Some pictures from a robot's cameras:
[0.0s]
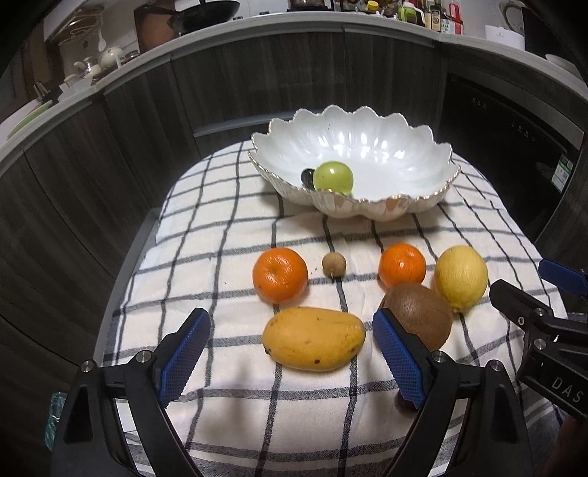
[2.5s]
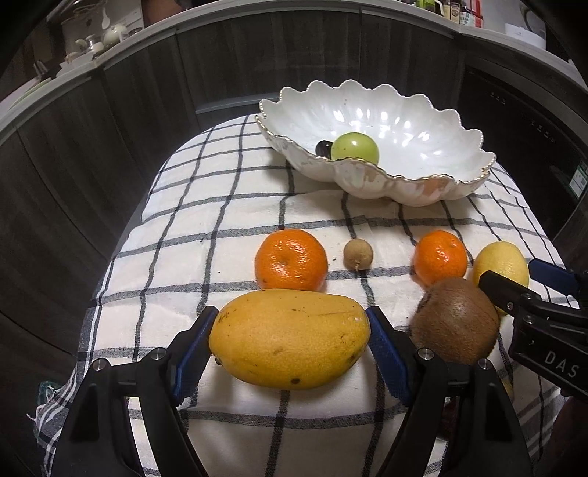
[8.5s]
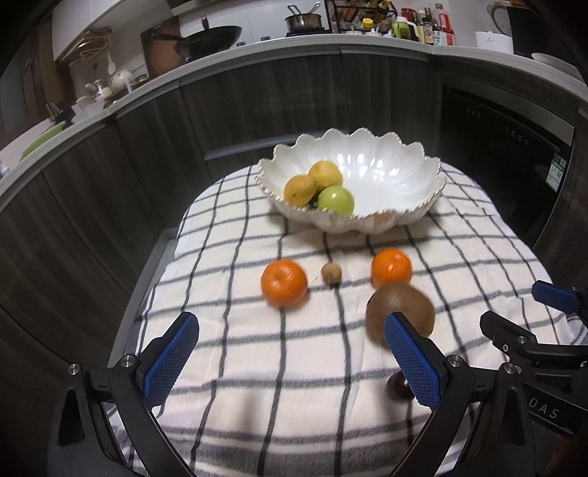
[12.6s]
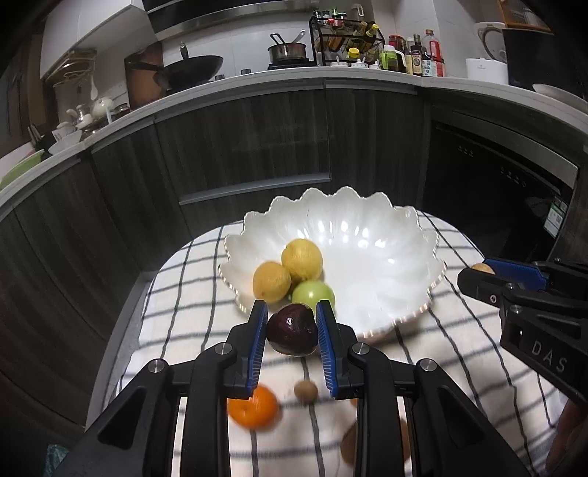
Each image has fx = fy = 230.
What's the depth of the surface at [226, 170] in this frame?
About 74.8 centimeters.
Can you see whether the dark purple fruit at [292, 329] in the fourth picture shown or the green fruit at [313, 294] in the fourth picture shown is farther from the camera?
The green fruit.
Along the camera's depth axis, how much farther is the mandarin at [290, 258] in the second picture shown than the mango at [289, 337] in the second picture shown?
About 4.9 centimeters.
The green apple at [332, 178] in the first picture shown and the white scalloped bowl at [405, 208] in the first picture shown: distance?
About 8.6 centimeters.
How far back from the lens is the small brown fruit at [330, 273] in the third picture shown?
About 23.4 centimeters.
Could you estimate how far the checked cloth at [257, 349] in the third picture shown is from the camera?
About 20.0 centimeters.
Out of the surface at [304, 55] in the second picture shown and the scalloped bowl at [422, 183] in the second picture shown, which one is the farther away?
The surface at [304, 55] in the second picture shown.
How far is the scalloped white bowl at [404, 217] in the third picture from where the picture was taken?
About 23.1 centimeters.
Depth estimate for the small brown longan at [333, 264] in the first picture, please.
About 20.2 centimeters.
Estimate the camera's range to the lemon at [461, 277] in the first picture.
About 14.5 centimeters.
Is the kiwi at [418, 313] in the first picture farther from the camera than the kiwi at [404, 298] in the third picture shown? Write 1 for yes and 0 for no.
0
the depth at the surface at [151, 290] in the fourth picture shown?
About 33.0 centimeters.
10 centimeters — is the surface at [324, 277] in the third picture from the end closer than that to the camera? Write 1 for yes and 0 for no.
0
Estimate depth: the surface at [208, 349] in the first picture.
About 17.3 centimeters.
